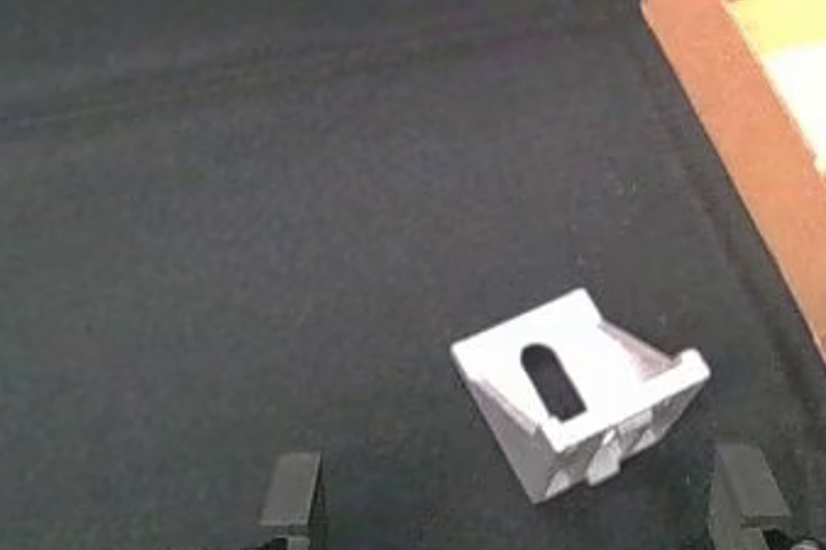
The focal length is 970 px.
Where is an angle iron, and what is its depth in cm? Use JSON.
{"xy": [575, 389], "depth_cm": 22.1}
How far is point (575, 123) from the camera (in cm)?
26.6
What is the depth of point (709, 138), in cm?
26.5
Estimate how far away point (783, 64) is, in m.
0.282
